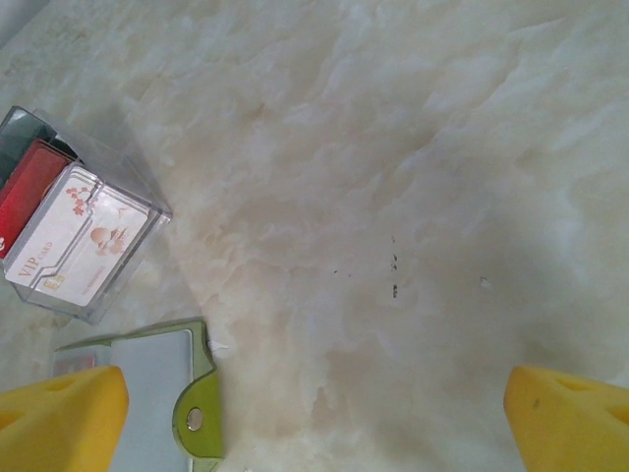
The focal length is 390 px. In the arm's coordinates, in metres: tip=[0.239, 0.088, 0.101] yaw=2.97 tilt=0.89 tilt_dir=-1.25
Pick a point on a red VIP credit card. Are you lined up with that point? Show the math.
Red VIP credit card: pixel (42, 162)
Where the gripper would land if lowered vertically: (420, 374)
Error right in the image ≈ -0.221 m
Error up in the image ≈ 0.131 m
Image right, in the arm's axes = (cos(yaw), sin(yaw)) = (cos(2.97), sin(2.97)) = (-0.985, 0.171)
Image up, in the arm's axes = (-sin(yaw), cos(yaw)) = (-0.171, -0.985)
Move = error right * image right + error up * image up = -0.221 * (-0.985, 0.171) + 0.131 * (-0.171, -0.985) = (0.195, -0.167) m
Goal = tip + move = (0.239, 0.088) + (0.195, -0.167) = (0.434, -0.079) m
Distance to move = sqrt(0.195^2 + (-0.167)^2) = 0.257 m
Lined up (within 0.02 m)? 0.257 >= 0.02, so no
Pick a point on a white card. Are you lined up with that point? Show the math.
White card: pixel (84, 226)
Where the gripper would land if lowered vertically: (420, 374)
Error right in the image ≈ -0.208 m
Error up in the image ≈ 0.092 m
Image right, in the arm's axes = (cos(yaw), sin(yaw)) = (cos(2.97), sin(2.97)) = (-0.985, 0.171)
Image up, in the arm's axes = (-sin(yaw), cos(yaw)) = (-0.171, -0.985)
Move = error right * image right + error up * image up = -0.208 * (-0.985, 0.171) + 0.092 * (-0.171, -0.985) = (0.189, -0.126) m
Goal = tip + move = (0.239, 0.088) + (0.189, -0.126) = (0.428, -0.038) m
Distance to move = sqrt(0.189^2 + (-0.126)^2) = 0.227 m
Lined up (within 0.02 m)? 0.227 >= 0.02, so no
